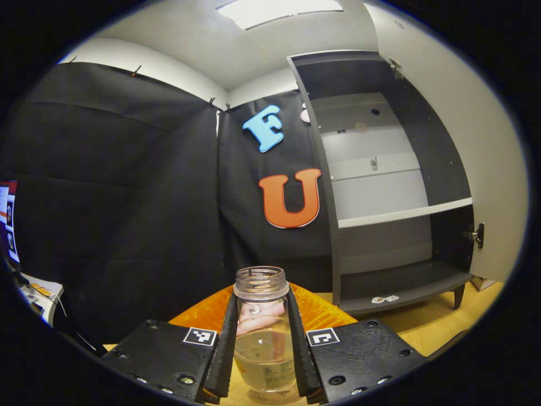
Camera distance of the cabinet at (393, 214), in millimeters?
I'd say 285 mm.

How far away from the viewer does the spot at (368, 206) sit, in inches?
22.8 in or so.

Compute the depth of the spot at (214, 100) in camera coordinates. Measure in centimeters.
Its depth is about 121.6 cm.

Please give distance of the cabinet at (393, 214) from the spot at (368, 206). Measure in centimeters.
~31.7 cm

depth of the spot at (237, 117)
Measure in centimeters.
Looks like 119.0 cm.

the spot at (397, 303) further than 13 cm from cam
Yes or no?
yes

